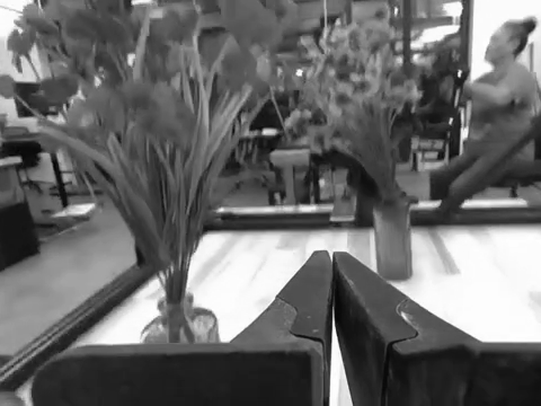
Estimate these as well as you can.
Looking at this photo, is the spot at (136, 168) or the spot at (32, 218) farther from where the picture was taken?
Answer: spot at (32, 218)
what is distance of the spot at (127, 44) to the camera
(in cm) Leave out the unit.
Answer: 20.7
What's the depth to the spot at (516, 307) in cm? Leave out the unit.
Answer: 42.2
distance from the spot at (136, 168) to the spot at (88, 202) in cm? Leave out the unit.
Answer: 474.6
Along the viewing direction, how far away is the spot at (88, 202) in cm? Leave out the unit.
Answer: 448.8
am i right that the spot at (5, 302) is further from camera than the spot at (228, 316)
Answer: Yes.
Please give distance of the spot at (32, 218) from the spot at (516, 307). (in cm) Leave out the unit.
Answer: 366.8
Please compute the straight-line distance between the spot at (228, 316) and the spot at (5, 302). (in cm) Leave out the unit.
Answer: 261.2
